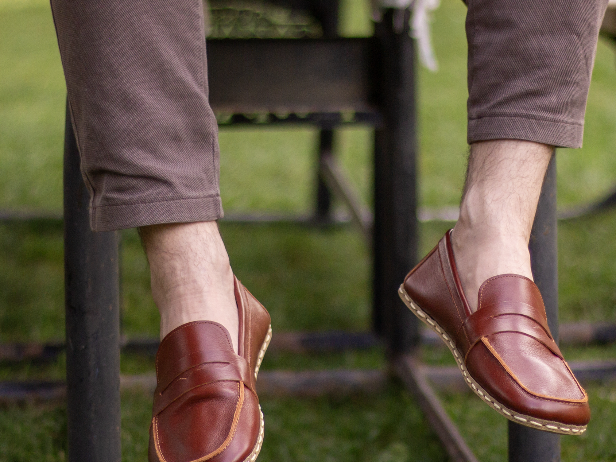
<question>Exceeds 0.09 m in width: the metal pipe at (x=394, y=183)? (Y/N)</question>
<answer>N.</answer>
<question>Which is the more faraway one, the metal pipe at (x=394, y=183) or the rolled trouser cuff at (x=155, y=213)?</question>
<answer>The metal pipe.</answer>
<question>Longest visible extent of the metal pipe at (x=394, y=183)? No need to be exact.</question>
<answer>0.6 m.</answer>
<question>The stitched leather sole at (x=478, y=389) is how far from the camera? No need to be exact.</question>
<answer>1.4 m.</answer>
